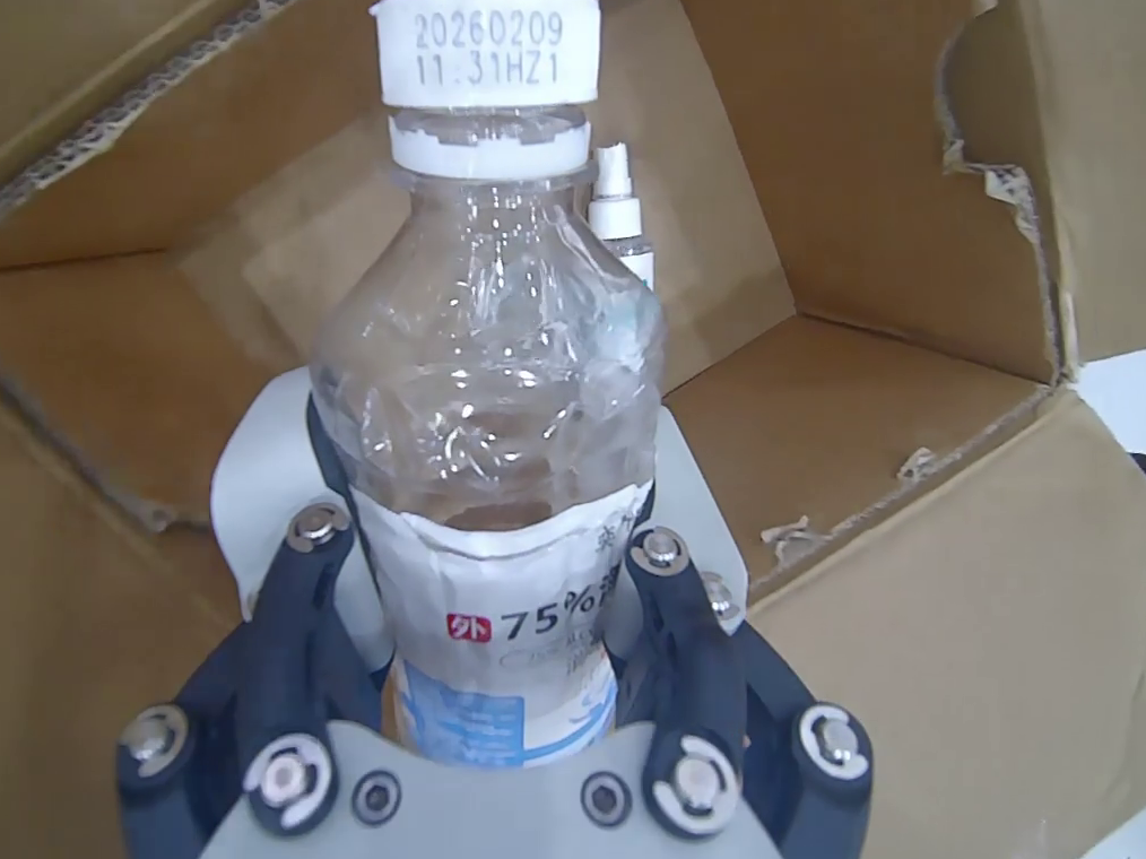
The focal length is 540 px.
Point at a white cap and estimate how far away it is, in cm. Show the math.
Location: (488, 45)
Opposite edges: (379, 49), (600, 46)
Apparent size = sqrt((600 - 379)**2 + (49 - 46)**2) = 221 px
Actual size ~ 3.1 cm
Distance from the camera = focal length * actual size / apparent size = 540 * 3.1 / 221 = 7.6 cm
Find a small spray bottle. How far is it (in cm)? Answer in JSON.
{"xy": [614, 215], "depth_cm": 20.4}
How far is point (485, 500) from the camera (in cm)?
8.0
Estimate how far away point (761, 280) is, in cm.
26.6
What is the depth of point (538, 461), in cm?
8.0
